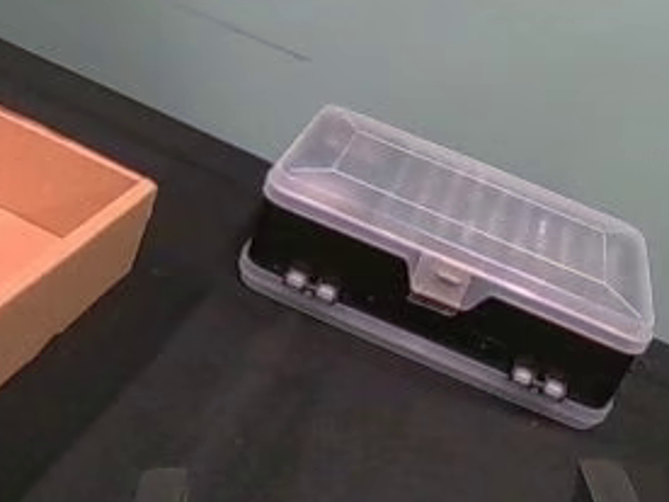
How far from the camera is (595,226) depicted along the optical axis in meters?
0.410

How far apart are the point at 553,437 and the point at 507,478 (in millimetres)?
35

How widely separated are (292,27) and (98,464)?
1.614 feet

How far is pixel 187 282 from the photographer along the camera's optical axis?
1.221 ft

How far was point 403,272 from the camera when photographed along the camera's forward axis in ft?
1.183

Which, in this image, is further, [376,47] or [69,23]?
[69,23]

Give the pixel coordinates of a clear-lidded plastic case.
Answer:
(452,265)

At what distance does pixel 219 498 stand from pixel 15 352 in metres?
0.076

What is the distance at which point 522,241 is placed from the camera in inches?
14.64

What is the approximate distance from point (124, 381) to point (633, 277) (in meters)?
0.199

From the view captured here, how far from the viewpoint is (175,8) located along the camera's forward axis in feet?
2.432

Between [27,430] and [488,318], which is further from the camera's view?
[488,318]

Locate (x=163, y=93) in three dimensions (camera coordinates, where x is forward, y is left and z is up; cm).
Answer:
(77.9, 14.1, 13.1)

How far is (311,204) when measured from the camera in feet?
1.167

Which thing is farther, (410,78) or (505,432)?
(410,78)

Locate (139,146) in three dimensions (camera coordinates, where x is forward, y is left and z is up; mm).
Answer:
(441, 91, 49)

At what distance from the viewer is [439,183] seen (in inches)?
15.52

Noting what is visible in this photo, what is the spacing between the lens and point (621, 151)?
68.3 cm
